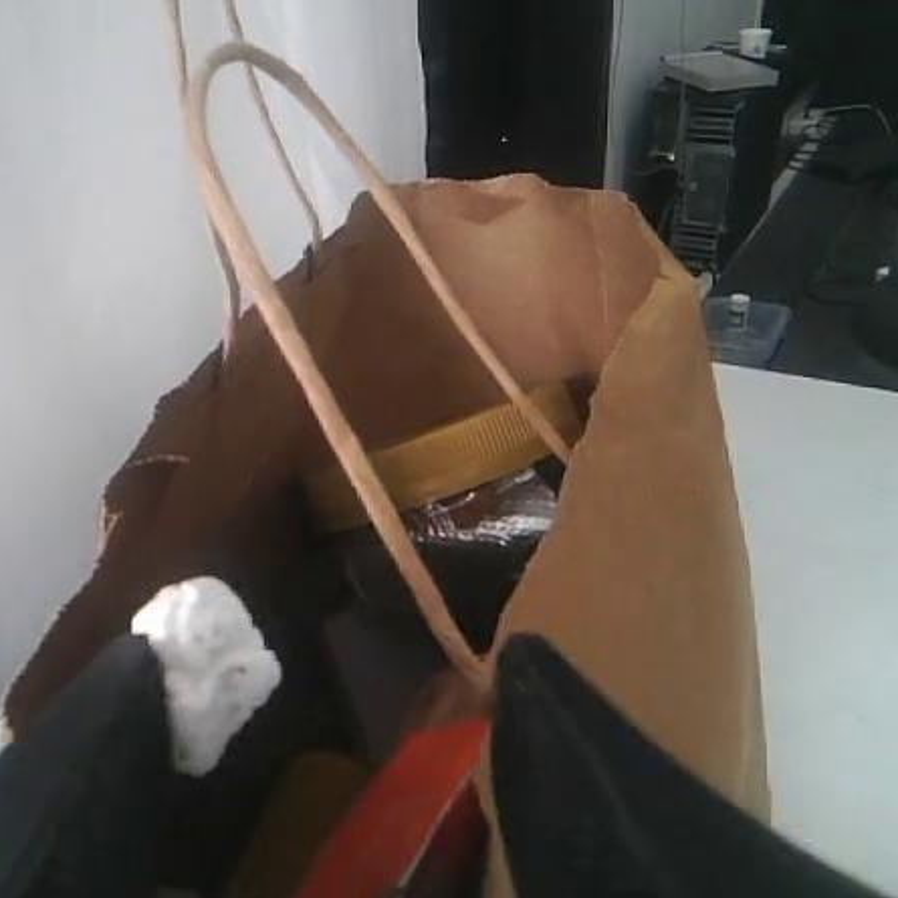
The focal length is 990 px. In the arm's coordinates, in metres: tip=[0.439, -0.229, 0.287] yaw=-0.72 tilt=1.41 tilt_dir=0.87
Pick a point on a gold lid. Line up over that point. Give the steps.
Gold lid: pixel (471, 451)
Where the gripper would land: (364, 891)
Gap right in the image ≈ 0.036 m
Gap up in the image ≈ 0.163 m
Image right, in the arm's axes = (cos(yaw), sin(yaw)) = (cos(-0.72), sin(-0.72)) = (0.752, -0.659)
Image up, in the arm's axes = (-sin(yaw), cos(yaw)) = (0.659, 0.752)
Move = gap right * image right + gap up * image up = 0.036 * (0.752, -0.659) + 0.163 * (0.659, 0.752) = (0.134, 0.099) m
Target = tip + move = (0.439, -0.229) + (0.134, 0.099) = (0.573, -0.130) m
Length of the move = sqrt(0.134^2 + 0.099^2) = 0.167 m
Lined up already (within 0.02 m)? 0.167 >= 0.02, so no
